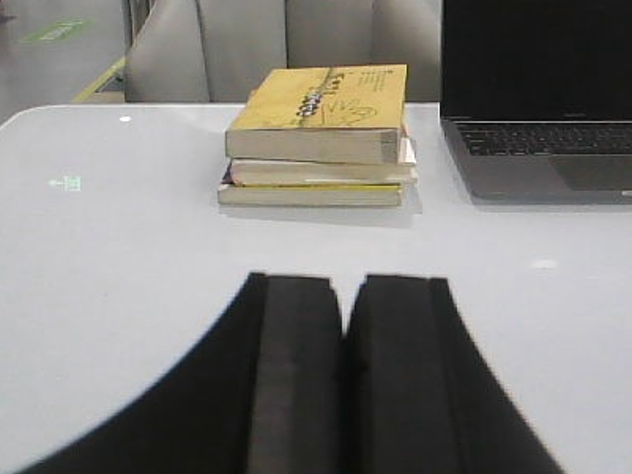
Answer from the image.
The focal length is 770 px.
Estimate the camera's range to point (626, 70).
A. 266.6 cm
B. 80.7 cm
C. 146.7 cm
B.
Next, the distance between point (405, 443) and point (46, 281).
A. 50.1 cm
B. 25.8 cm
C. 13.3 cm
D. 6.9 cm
A.
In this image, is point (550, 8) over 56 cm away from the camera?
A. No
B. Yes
B.
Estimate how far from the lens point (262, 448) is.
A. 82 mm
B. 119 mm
A.
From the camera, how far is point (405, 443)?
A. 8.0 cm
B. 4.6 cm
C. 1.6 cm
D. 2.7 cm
A.
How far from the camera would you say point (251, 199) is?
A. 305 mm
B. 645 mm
B.
